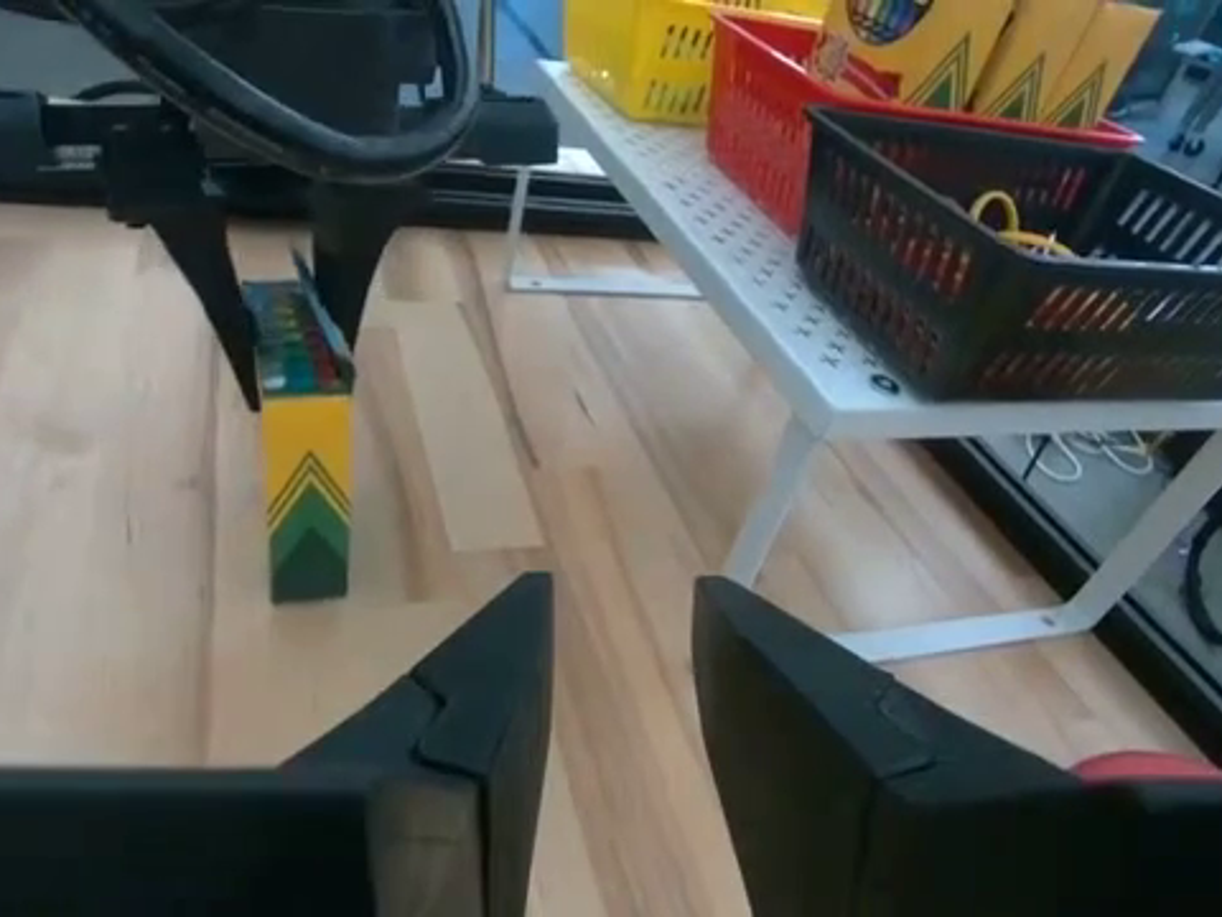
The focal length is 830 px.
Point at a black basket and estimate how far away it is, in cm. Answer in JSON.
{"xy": [1197, 291], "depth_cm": 21.9}
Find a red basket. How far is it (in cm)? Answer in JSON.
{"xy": [762, 92], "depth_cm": 32.0}
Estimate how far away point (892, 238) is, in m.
0.237
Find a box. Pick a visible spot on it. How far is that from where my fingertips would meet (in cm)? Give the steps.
Where the fingertips would meet: pixel (641, 605), depth ≈ 10.9 cm
Box: pixel (905, 49), depth ≈ 29.6 cm
Forward = object depth − fingertip depth = 29.6 − 10.9 = 18.7 cm
Right of the fingertips ≈ 11.4 cm
Down from the fingertips ≈ -16.9 cm
Distance = √(forward² + right² + down²) = √(18.7² + 11.4² + (-16.9)²) = 27.7 cm
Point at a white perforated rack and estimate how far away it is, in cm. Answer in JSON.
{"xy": [854, 403], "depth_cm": 23.4}
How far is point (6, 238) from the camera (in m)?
0.461
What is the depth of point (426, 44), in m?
0.201
